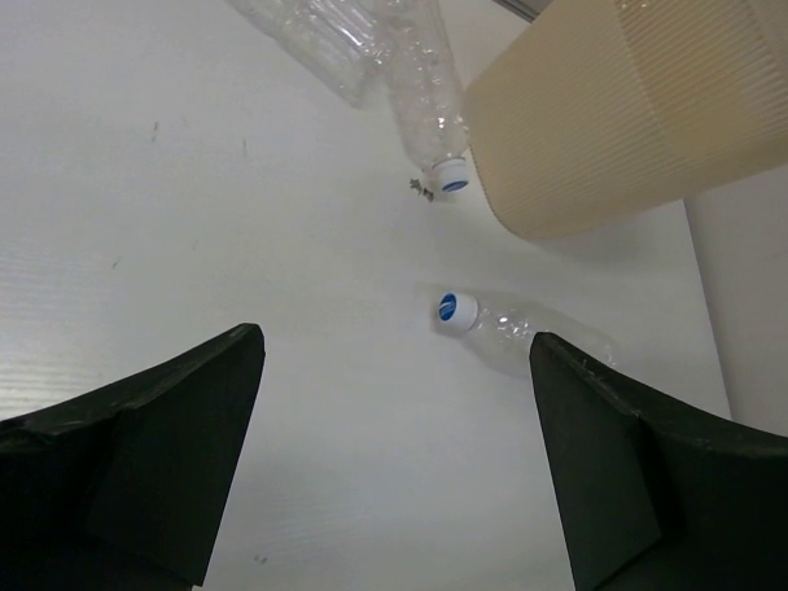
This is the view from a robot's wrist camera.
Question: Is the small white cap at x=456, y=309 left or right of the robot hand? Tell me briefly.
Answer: Right for the small white cap at x=456, y=309.

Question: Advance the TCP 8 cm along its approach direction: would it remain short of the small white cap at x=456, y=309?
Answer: yes

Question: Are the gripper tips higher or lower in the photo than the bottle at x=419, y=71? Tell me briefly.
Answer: In the photo, the gripper tips appear lower than the bottle at x=419, y=71.

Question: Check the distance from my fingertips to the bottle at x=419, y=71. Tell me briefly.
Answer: Roughly 41.6 cm.

